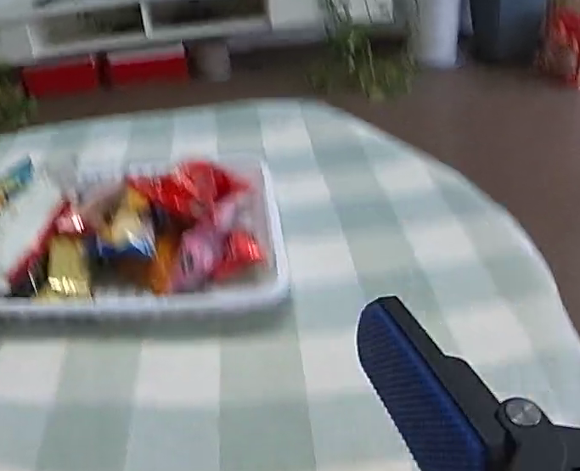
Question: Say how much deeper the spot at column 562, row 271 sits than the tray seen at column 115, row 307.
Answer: About 81.5 centimetres.

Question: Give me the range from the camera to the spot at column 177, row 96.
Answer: About 200.3 centimetres.

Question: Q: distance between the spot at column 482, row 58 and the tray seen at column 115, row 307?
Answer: About 237.2 centimetres.

